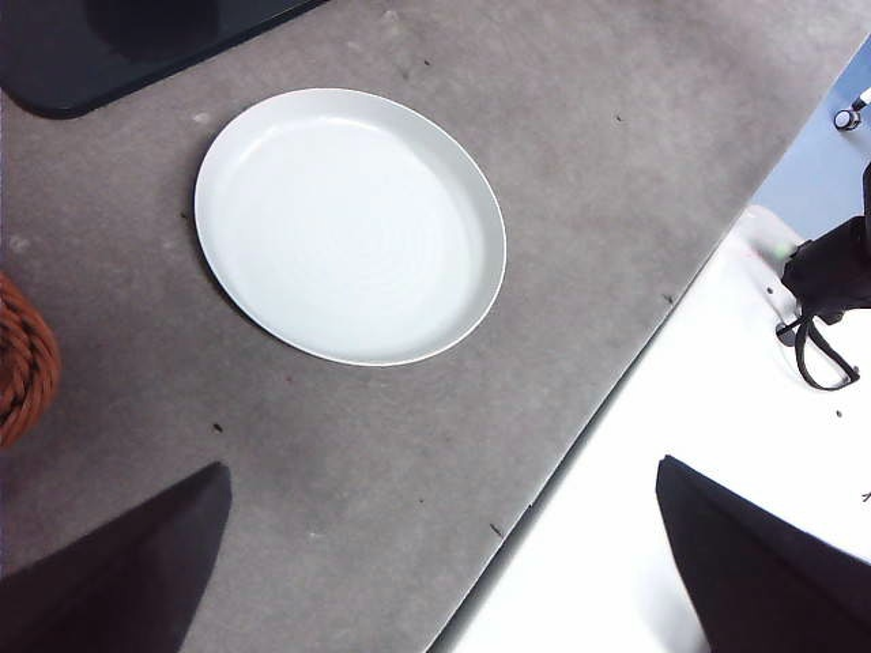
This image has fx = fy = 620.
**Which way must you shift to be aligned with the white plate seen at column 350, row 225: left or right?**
left

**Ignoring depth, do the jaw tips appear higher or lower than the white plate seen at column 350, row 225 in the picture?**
lower

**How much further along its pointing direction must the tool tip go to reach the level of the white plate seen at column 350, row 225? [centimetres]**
27.6

